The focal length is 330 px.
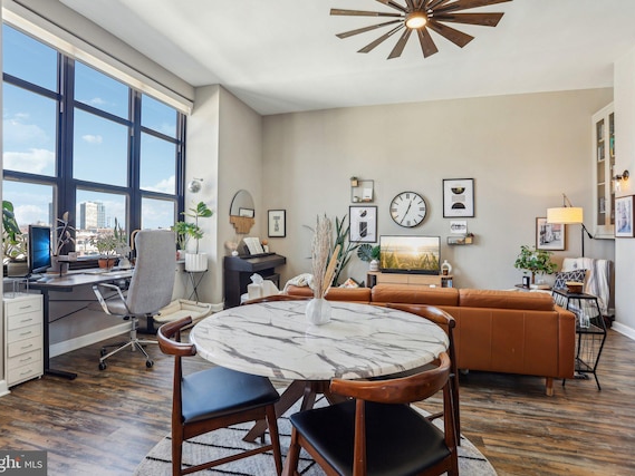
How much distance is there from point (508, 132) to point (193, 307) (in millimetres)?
5265

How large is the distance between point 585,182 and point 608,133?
2.31 feet

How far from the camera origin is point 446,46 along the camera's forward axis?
3.62m

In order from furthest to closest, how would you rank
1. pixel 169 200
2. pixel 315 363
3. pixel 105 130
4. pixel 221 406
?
1. pixel 169 200
2. pixel 105 130
3. pixel 221 406
4. pixel 315 363

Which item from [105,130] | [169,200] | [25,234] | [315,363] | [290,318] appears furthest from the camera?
[169,200]

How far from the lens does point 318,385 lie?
149cm

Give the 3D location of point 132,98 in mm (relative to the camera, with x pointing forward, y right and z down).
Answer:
(4098, -2284, -1724)

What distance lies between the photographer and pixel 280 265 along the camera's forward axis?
5.86m

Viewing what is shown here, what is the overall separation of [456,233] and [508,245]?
0.76 metres

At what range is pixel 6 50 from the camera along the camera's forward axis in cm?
285

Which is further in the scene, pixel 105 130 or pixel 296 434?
pixel 105 130

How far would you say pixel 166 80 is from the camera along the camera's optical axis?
4.32m

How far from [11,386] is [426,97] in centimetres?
581

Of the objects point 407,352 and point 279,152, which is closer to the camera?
point 407,352

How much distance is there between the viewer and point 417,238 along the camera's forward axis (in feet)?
16.9

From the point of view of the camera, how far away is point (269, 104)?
551 cm

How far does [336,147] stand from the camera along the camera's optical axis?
5.67 metres

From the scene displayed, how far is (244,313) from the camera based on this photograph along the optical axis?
175 cm

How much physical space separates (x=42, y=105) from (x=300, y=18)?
8.41 ft

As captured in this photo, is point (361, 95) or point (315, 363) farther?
point (361, 95)

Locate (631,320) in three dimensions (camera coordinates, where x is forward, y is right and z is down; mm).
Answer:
(3635, 3604, 949)

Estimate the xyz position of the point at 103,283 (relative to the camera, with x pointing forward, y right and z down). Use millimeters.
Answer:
(3075, -1977, 424)

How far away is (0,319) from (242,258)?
276 cm
